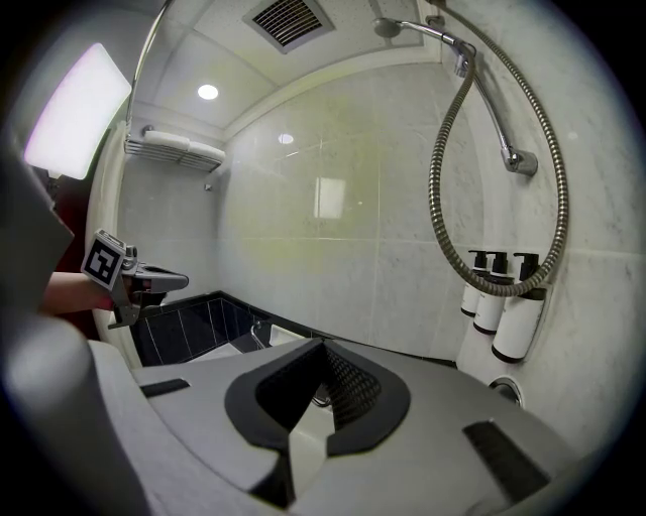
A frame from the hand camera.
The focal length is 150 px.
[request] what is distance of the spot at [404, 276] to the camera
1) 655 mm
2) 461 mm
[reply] 2
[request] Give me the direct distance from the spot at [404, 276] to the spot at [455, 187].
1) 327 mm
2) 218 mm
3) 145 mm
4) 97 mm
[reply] 1
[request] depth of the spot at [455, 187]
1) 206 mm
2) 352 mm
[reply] 2
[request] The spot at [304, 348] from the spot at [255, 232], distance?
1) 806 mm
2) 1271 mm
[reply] 1
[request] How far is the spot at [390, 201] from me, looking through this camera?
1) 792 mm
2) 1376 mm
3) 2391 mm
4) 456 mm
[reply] 4
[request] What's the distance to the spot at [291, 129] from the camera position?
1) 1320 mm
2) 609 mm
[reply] 2
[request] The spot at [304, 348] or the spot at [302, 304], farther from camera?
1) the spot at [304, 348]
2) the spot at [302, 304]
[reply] 2
